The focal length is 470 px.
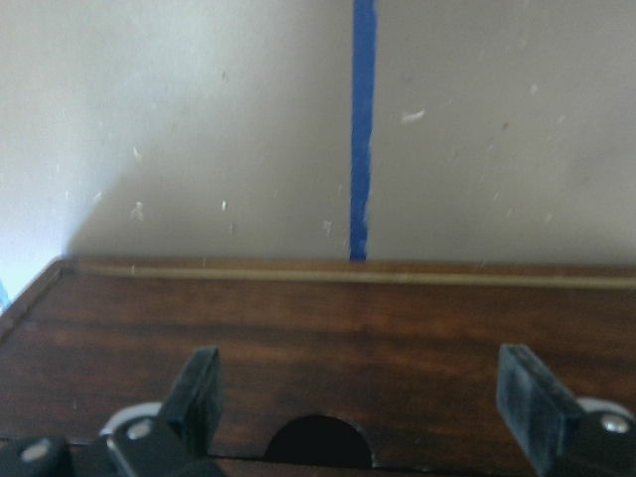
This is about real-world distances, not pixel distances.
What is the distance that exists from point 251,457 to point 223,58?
16.4cm

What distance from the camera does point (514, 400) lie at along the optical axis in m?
0.130

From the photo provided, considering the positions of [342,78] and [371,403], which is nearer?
[371,403]

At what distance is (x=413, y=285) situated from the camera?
0.790ft

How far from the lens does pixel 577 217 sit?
0.230m

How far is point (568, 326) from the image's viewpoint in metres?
0.212

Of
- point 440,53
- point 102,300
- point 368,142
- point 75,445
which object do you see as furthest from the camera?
point 102,300

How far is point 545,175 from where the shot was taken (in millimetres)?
220

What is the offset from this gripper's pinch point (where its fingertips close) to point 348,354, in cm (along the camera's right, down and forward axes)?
(-0.2, 1.3, 4.6)

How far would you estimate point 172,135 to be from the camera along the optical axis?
9.07 inches

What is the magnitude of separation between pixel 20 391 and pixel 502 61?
24.8cm

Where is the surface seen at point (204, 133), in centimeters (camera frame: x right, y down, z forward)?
(-6.0, -5.1, 22.8)

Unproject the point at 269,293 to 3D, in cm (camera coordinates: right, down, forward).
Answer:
(-2.9, 2.9, 24.2)

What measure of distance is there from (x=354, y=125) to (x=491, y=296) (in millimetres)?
108

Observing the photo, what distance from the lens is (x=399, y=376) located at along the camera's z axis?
0.194 metres

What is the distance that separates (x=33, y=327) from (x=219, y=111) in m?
0.142

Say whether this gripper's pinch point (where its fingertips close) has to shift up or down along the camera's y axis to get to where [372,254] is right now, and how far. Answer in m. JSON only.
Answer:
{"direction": "up", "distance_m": 0.029}

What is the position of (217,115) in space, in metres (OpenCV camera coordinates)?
(-0.052, -0.058, 0.222)

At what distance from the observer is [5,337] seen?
0.226 metres

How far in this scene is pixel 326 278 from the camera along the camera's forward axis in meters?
0.249

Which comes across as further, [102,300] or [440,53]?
[102,300]

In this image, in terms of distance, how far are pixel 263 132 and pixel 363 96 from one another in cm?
5.1

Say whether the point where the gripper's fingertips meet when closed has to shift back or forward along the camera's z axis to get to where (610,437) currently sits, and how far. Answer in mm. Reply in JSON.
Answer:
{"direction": "back", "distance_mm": 68}

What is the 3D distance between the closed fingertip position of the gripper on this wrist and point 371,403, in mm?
36

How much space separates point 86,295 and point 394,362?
6.55 inches

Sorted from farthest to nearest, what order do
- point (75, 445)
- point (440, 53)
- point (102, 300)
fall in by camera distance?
point (102, 300) > point (440, 53) > point (75, 445)

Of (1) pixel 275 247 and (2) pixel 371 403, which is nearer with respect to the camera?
(2) pixel 371 403
